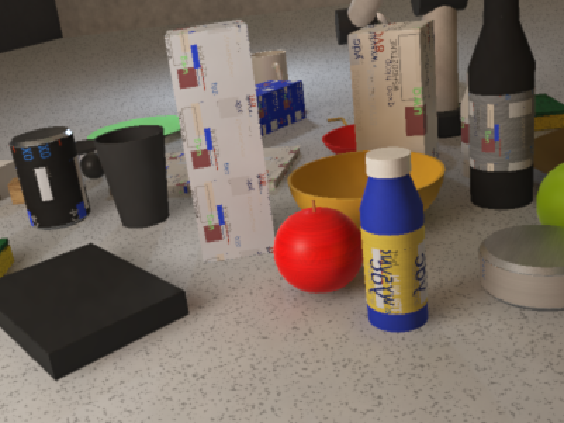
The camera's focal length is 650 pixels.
Compared with the spot at (366, 72), is the box at (80, 307) closer to the camera?
A. No
B. Yes
B.
Is the can at (51, 177) out past 500 mm from the camera?
A. Yes
B. No
A.
which one is more distant the spot at (450, 127) or the spot at (116, 371)
A. the spot at (450, 127)
B. the spot at (116, 371)
A.
Range to the spot at (464, 170)?
A. 765 mm
B. 540 mm
C. 381 mm
D. 269 mm
A.
At what distance from the camera does the spot at (539, 106) appear?
A. 1876 mm
B. 453 mm
C. 921 mm
C.
